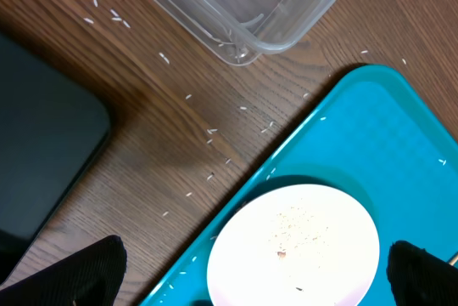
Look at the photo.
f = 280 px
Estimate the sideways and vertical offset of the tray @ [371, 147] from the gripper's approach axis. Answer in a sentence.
Move the gripper 0.121 m to the right and 0.051 m down.
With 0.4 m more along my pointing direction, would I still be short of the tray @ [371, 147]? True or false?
False
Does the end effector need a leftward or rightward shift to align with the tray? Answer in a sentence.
It's right for the tray.
